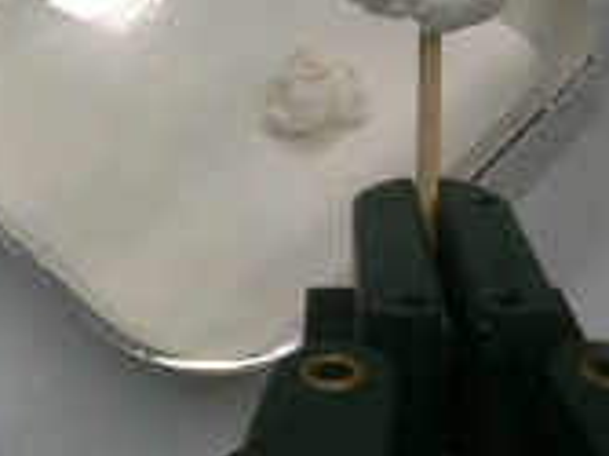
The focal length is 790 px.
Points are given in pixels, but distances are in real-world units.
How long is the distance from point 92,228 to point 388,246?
10.2cm

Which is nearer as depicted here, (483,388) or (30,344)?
(483,388)

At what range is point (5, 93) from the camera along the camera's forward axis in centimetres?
19.9

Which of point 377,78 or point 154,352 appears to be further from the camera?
point 377,78

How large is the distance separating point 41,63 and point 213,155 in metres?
0.055

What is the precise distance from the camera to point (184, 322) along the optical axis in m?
0.163

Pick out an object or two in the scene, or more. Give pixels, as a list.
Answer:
- wooden skewer (428, 114)

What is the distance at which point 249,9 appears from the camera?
0.726 feet

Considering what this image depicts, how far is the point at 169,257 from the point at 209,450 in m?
0.043

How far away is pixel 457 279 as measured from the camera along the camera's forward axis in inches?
3.38

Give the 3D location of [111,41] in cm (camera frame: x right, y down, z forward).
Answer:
(-5.1, -5.0, 21.1)

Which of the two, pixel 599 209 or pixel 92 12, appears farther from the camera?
pixel 92 12

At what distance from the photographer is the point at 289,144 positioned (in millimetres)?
192

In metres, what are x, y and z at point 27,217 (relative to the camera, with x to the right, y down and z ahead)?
(-0.061, -0.003, 0.177)

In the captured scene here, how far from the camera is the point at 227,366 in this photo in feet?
0.459

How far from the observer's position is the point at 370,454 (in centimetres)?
6.1

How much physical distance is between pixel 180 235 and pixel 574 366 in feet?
0.386

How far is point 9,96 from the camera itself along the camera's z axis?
0.198 metres
